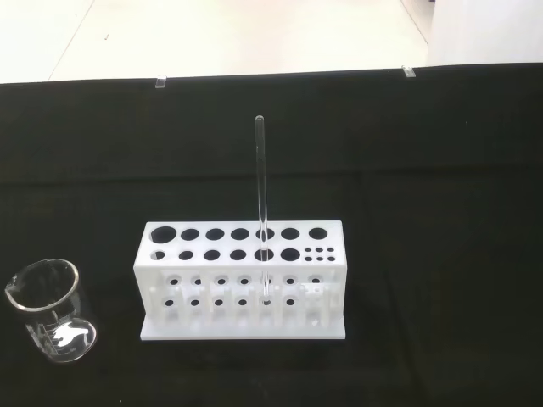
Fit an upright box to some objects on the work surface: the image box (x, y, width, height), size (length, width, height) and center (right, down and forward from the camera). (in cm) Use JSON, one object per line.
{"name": "clear glass beaker", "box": [4, 259, 93, 104], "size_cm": [6.6, 6.2, 9.4], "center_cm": [-22.9, 11.9, 56.1]}
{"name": "white test tube rack", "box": [134, 220, 213, 120], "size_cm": [22.5, 9.5, 9.2], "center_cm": [-3.2, 8.8, 59.2]}

